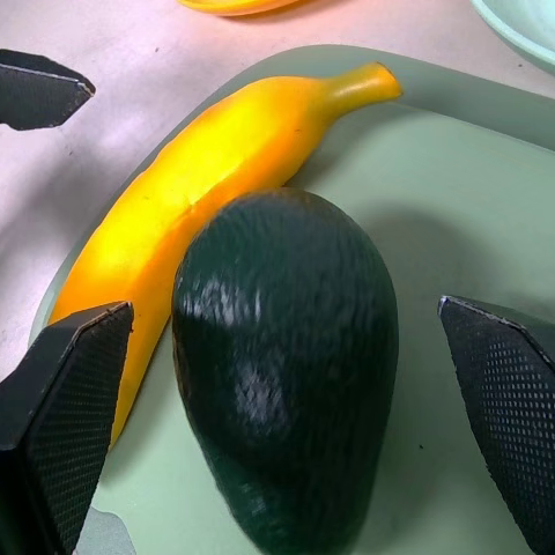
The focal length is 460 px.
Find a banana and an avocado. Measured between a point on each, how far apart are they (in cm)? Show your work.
Banana: at (253, 139), depth ~ 14.4 cm
Avocado: at (287, 330), depth ~ 8.8 cm
Gap in the image plane ~ 5.4 cm
Depth gap = 14.4 - 8.8 = 5.6 cm
Distance = sqrt(gap in the image plane**2 + depth gap**2) = sqrt(5.4**2 + 5.6**2) = 7.8 cm
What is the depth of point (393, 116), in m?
0.150
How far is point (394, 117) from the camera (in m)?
0.150
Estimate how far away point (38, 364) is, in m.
0.069
